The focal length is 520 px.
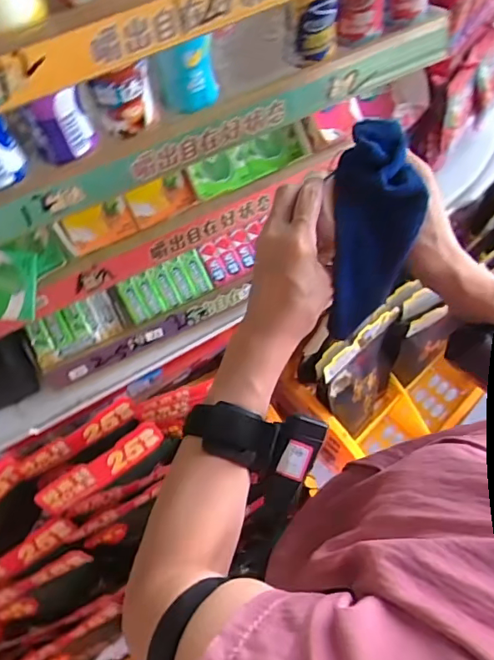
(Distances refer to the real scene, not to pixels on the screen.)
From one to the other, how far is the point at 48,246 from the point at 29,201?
95 millimetres

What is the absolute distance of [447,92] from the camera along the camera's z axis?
2.178 ft

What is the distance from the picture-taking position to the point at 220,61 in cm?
55.3

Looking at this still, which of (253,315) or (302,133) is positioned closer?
(253,315)

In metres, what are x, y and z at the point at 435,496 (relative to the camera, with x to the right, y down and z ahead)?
(0.092, 0.082, 0.252)

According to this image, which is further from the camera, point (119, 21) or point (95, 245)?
point (95, 245)

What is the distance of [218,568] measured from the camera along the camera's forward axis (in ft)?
1.08

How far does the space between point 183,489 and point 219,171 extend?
0.34 metres

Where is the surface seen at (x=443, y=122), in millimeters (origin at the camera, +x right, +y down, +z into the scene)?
(268, -283, 703)

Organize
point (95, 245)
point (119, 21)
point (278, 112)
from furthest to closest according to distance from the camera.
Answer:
point (95, 245) > point (278, 112) > point (119, 21)

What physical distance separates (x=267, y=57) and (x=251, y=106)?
16.9 centimetres

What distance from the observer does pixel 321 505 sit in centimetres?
39.9

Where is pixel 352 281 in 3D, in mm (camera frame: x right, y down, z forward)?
(80, -37, 390)

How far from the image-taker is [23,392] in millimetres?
613

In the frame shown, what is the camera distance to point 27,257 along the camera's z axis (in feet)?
1.66

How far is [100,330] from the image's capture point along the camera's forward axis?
0.64m

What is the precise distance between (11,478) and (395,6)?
663 millimetres

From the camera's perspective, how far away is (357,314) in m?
0.40

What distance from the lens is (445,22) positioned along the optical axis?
1.611ft

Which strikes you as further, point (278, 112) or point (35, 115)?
point (278, 112)

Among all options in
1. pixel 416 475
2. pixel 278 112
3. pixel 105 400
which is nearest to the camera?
pixel 416 475

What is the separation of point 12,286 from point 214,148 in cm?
23.0

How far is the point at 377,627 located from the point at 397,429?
930 mm
